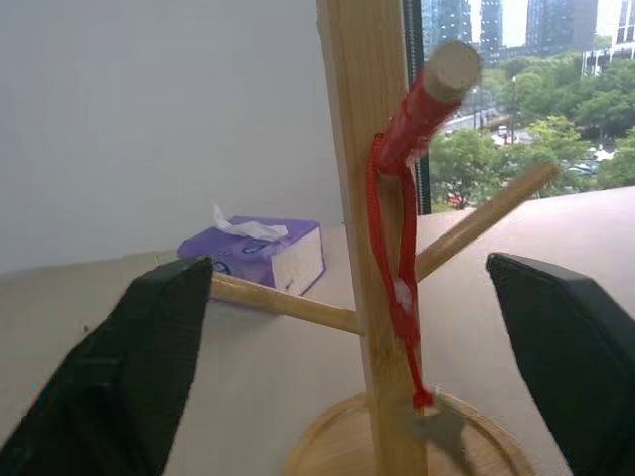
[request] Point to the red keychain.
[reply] x=397, y=228
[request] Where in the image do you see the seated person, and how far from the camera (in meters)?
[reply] not found
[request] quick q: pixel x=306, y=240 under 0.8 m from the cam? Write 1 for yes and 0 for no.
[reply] 1
